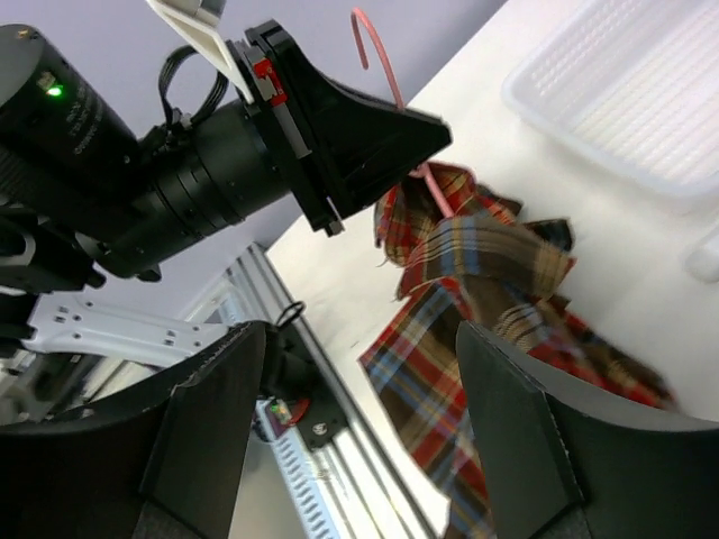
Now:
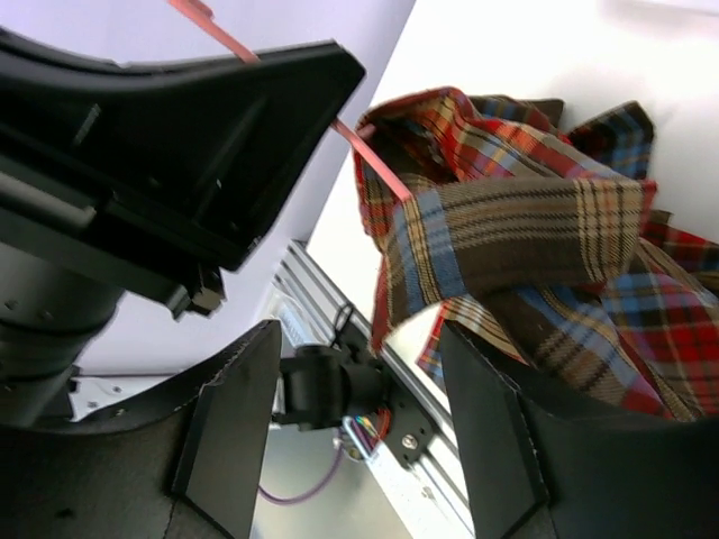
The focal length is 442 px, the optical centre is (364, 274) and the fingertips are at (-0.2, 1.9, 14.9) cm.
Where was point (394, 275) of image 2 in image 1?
[431, 255]
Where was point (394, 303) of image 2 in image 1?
[429, 269]
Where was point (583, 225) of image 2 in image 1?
[538, 265]
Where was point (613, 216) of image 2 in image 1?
[553, 267]
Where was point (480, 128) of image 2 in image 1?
[478, 201]
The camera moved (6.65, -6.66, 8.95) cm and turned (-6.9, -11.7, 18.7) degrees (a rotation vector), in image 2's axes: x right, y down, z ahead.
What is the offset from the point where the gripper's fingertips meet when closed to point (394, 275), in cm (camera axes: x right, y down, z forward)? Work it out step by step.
Match in image 1: (431, 255)
Lens distortion: small
Without the rotation = (431, 255) rotated by (6.9, 11.7, -18.7) degrees = (508, 162)
Shift in x = 508 - 394 = 114 px
Pixels from centre = 508 - 364 = 144 px
Depth = (focal length · move right - pixels from centre · move ahead) / shift = (442 · 6.65 - 144 · 8.95) / 114 = (2939.3 - 1288.8) / 114 = 1650.5 / 114 = 14.5 cm
Right of the camera = (x - centre x) · depth / focal length = (394 - 364) · 14.5 / 442 = 1.0 cm
Down from the camera = (y - centre y) · depth / focal length = (275 - 274) · 14.5 / 442 = 0.0 cm
From the fingertips = (right, down, depth) - fingertips = (1.0, 0.0, 14.5) - (-0.2, 1.9, 14.9) = (1.2, -1.9, -0.4) cm
Between the fingers? maybe
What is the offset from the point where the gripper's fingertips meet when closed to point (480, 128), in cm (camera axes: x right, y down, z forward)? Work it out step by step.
Match in image 1: (478, 201)
Lens distortion: small
Without the rotation = (478, 201) rotated by (6.9, 11.7, -18.7) degrees = (542, 86)
Shift in x = 542 - 480 = 62 px
Pixels from centre = 542 - 364 = 178 px
Depth = (focal length · move right - pixels from centre · move ahead) / shift = (442 · 6.65 - 178 · 8.95) / 62 = (2939.3 - 1593.1) / 62 = 1346.2 / 62 = 21.7 cm
Right of the camera = (x - centre x) · depth / focal length = (480 - 364) · 21.7 / 442 = 5.7 cm
Down from the camera = (y - centre y) · depth / focal length = (128 - 274) · 21.7 / 442 = -7.2 cm
From the fingertips = (right, down, depth) - fingertips = (5.7, -7.2, 21.7) - (-0.2, 1.9, 14.9) = (5.9, -9.1, 6.8) cm
Between the fingers? no
